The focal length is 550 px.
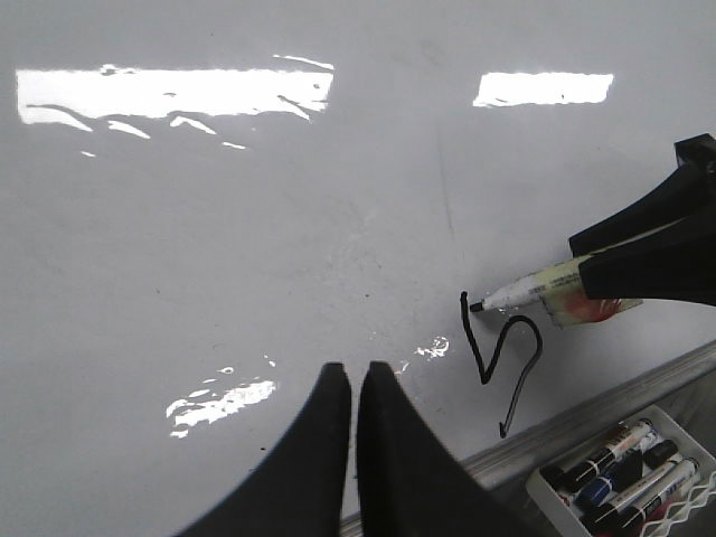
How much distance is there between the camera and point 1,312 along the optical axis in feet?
0.66

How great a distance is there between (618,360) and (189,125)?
1.022 ft

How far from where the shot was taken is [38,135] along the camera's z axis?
21.9 centimetres

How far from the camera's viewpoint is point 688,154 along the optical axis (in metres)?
0.30

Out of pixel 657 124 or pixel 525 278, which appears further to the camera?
pixel 657 124

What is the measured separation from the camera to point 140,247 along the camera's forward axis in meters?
0.23

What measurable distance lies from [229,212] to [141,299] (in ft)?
0.18

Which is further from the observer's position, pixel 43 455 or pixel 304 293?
pixel 304 293

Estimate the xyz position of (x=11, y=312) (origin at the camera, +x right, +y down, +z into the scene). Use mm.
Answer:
(-127, 24, 204)

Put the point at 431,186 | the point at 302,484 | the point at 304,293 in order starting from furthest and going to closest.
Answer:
the point at 431,186, the point at 304,293, the point at 302,484

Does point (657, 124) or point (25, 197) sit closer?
point (25, 197)

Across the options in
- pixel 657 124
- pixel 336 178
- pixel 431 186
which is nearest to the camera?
pixel 336 178

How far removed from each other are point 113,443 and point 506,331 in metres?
0.22

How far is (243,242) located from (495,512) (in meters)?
0.20

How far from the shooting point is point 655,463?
1.793 ft

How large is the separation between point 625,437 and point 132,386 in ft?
1.62

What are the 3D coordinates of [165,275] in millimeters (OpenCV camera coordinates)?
(-82, 12, 234)

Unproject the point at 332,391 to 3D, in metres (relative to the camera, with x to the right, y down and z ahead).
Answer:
(-0.005, 0.025, 0.096)

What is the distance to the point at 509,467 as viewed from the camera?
0.989ft

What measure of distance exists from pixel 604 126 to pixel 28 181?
0.38 meters

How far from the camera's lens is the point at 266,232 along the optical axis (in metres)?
0.26

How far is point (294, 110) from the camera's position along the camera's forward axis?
0.28 meters

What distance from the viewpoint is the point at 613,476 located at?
50.9 centimetres
